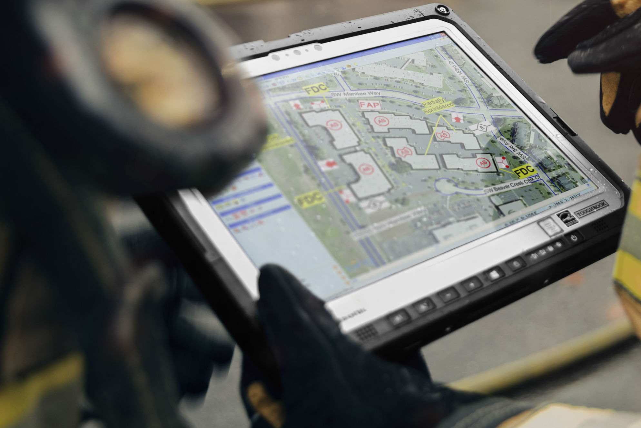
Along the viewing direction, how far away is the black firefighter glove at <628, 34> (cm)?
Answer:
About 62.3 cm
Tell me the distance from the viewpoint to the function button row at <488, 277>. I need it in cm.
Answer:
About 57.7 cm
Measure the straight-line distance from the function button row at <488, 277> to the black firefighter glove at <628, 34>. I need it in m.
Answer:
About 0.157 m
